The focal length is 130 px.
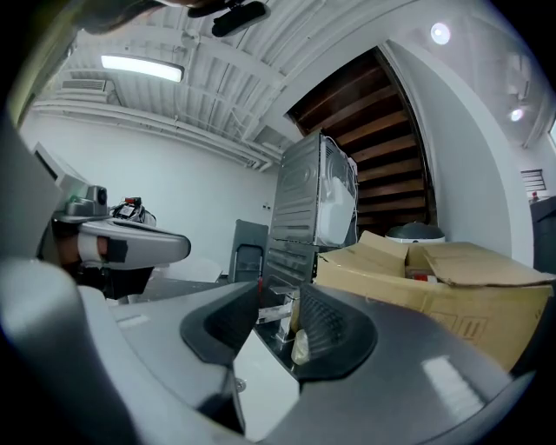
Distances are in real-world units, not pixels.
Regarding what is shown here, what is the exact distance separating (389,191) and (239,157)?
8.061 feet

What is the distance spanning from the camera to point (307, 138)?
0.903 meters

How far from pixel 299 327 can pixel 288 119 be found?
6.302 ft

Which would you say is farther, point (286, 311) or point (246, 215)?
point (246, 215)

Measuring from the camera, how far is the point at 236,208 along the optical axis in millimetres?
2288

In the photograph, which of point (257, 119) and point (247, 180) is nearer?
point (257, 119)

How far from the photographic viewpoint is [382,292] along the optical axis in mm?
181

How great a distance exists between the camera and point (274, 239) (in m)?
0.997

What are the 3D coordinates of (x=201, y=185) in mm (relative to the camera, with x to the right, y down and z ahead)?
(-1290, -568, 1953)

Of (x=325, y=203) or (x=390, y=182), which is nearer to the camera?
(x=325, y=203)

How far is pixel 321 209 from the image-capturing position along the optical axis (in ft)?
2.411

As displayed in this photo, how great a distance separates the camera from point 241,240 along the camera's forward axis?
84.94 inches

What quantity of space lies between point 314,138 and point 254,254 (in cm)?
199.0

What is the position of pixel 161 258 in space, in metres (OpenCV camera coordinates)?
(-0.113, 0.037, 0.097)

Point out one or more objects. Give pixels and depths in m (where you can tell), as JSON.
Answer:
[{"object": "small pale jar", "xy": [299, 345]}, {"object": "faucet", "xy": [276, 314], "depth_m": 0.298}]

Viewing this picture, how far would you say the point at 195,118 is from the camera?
5.165ft

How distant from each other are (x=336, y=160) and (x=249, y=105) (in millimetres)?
1511

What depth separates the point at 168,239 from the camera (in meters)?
0.097
